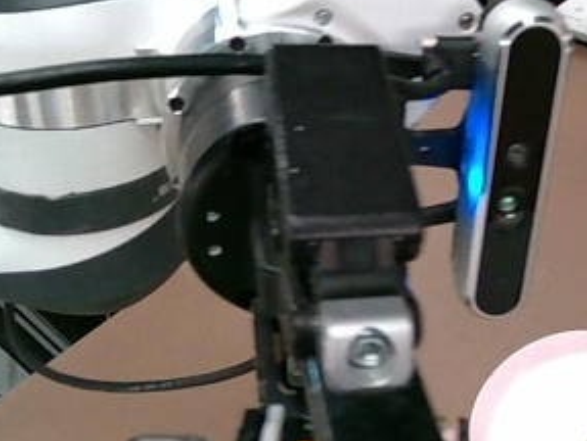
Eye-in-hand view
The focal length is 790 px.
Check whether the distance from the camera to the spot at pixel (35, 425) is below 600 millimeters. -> Nope.
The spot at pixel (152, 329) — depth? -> 1209 millimeters.
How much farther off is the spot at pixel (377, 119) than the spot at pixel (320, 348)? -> 29 millimeters.
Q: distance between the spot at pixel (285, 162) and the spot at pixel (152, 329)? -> 1058 millimeters.
